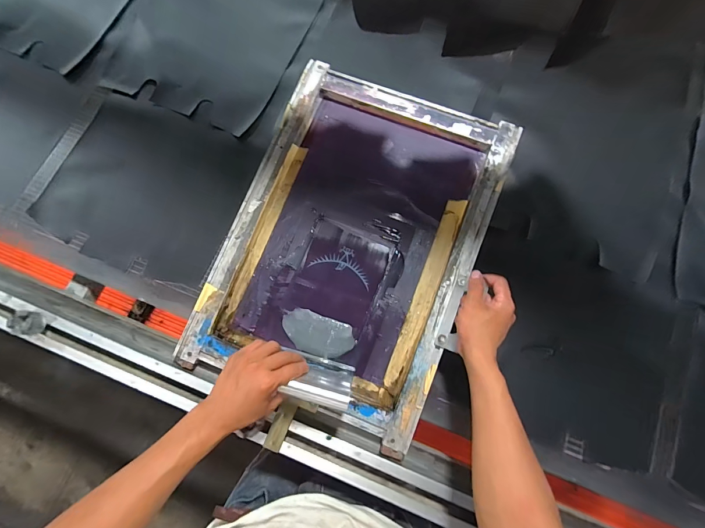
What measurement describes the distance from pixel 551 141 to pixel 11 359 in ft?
6.814

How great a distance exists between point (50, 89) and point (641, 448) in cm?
125.9

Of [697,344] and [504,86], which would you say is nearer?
[697,344]

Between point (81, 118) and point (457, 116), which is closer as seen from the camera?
point (457, 116)

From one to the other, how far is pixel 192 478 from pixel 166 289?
0.888 metres

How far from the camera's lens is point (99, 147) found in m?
0.675

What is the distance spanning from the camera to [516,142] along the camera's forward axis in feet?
1.904

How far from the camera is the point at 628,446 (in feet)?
1.753

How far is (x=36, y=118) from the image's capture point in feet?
2.200

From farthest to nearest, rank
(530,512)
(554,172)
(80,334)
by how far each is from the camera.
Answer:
(554,172) > (80,334) > (530,512)

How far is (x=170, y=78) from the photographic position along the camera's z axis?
2.333 feet

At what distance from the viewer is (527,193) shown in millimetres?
633

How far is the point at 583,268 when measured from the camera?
0.597 m

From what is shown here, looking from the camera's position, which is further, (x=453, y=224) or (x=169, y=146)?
(x=169, y=146)

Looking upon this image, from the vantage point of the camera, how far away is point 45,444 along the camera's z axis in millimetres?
1261

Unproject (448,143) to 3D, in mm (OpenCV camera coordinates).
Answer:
(172, -215, 608)

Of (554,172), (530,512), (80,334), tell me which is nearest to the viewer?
(530,512)

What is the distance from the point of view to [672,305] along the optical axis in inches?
22.81

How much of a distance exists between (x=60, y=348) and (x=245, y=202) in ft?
1.238

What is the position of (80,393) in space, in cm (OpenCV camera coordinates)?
(-101.4, 48.5, 126.7)

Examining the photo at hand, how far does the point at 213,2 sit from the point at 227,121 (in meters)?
0.356

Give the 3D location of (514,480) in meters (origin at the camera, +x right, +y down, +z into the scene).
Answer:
(0.170, 0.227, 0.357)

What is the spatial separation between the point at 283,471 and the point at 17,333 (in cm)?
48.2
